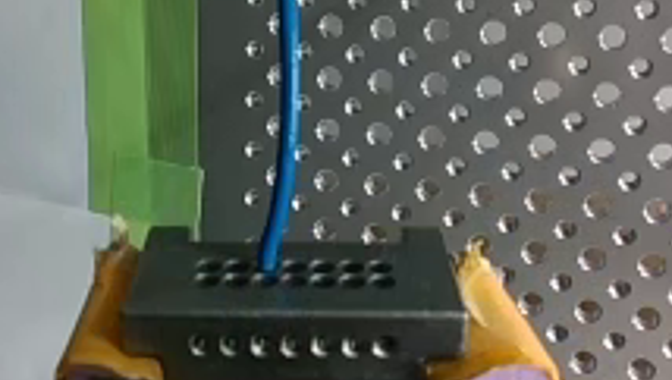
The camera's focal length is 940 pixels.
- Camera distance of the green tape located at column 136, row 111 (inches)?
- 15.0 inches
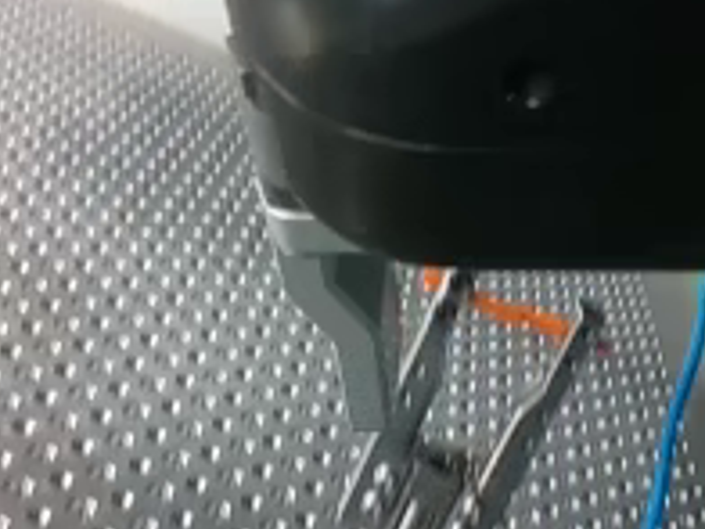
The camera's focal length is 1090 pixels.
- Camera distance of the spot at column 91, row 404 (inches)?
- 16.3 inches
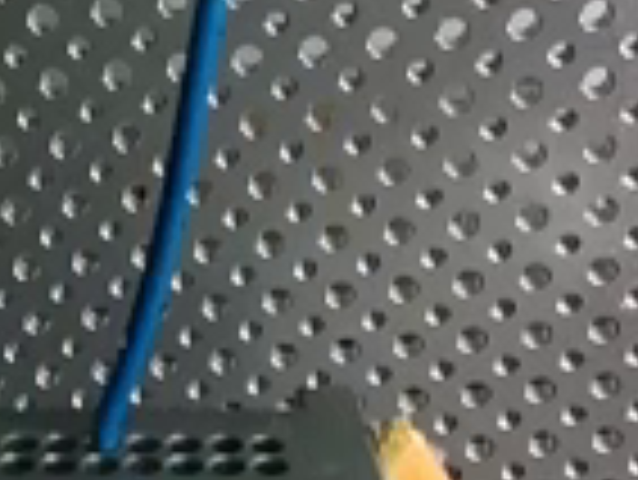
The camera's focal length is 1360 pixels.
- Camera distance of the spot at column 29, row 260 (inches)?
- 17.1 inches
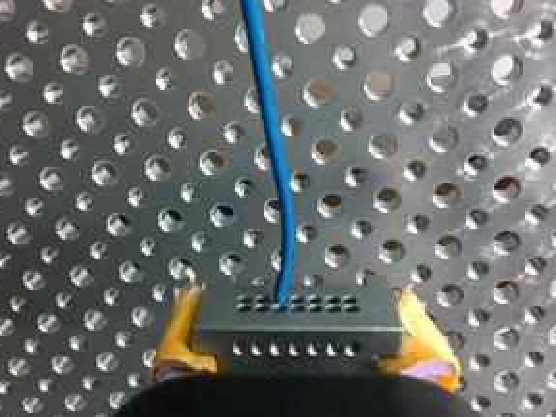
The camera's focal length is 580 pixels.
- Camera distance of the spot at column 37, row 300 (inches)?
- 9.3 inches
